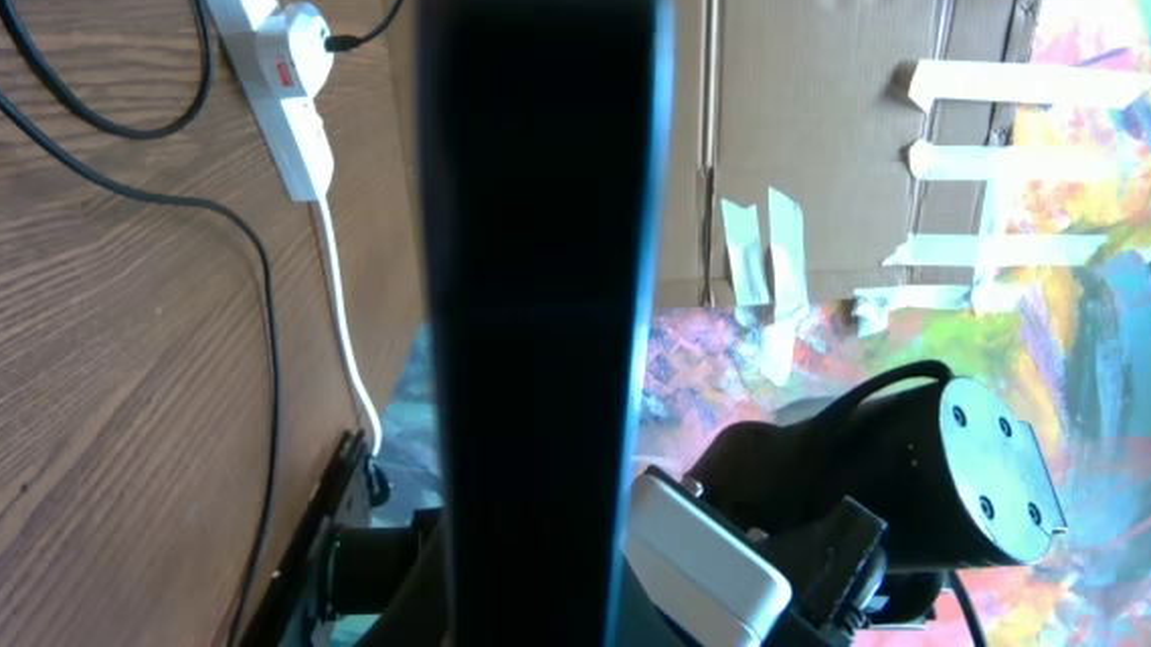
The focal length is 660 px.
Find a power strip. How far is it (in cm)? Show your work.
Location: (272, 33)
Edges: (237, 72), (328, 32)
Span in pixels = sqrt((328 - 237)**2 + (72 - 32)**2) = 99 px
Real span ~ 6.9 cm
Distance from the camera = focal length * real span / span in pixels = 660 * 6.9 / 99 = 46.0 cm
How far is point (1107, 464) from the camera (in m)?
1.166
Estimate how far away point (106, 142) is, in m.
0.320
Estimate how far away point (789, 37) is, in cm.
89.2
